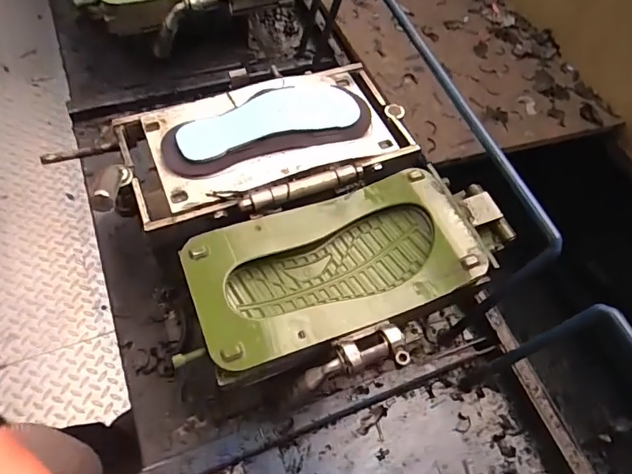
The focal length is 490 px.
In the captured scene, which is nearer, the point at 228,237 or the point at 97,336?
the point at 228,237

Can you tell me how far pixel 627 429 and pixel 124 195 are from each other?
143.6 cm

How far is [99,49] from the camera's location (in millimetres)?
1022

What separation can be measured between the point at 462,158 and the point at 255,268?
48.2cm

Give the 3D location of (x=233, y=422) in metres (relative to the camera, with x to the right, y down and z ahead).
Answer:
(-0.105, 0.236, 0.623)

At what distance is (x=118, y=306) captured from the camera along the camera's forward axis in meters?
0.696

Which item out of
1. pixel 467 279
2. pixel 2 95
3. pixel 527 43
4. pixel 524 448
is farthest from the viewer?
pixel 2 95

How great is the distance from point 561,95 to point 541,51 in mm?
156

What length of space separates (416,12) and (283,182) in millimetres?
761

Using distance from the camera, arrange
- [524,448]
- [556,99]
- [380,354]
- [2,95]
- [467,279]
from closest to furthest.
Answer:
[380,354] < [467,279] < [524,448] < [556,99] < [2,95]

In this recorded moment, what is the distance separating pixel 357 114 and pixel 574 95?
0.638 m

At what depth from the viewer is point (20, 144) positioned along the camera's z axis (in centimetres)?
162.5

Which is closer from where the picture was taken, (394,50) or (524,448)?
(524,448)

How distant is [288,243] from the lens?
0.581 metres

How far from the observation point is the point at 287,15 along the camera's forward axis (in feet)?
3.433

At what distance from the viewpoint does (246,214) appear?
0.595m

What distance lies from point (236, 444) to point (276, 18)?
2.783ft

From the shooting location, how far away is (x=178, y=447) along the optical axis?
601mm

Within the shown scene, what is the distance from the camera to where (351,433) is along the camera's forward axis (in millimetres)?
632

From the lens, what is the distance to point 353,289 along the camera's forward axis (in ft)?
1.929

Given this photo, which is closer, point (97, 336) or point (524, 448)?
point (524, 448)

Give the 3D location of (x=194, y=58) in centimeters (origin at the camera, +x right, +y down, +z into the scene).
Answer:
(-26.1, -38.2, 105.0)

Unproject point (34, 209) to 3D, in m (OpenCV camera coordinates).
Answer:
(-0.868, -0.086, 1.507)
